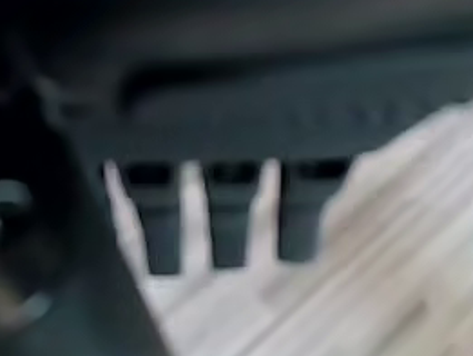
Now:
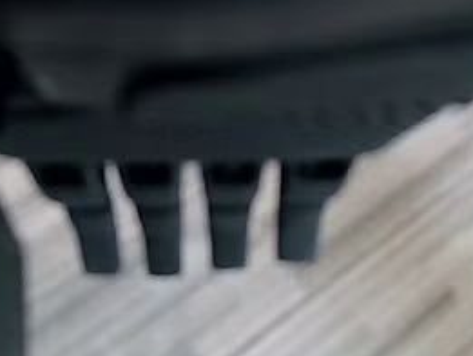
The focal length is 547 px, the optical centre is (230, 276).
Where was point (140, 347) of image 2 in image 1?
out of view
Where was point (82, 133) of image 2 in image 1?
on the gripper
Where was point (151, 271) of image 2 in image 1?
on the gripper
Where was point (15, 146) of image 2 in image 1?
on the gripper
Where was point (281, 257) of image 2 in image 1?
on the gripper
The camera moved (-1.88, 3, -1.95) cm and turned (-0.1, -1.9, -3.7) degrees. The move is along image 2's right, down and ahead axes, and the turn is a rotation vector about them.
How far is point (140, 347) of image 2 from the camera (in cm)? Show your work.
In image 1: out of view, so can't triangulate
Depth ≈ 60.2 cm
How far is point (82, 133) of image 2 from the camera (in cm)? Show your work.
In image 1: it moves with the camera, so can't triangulate
Depth ≈ 7.0 cm
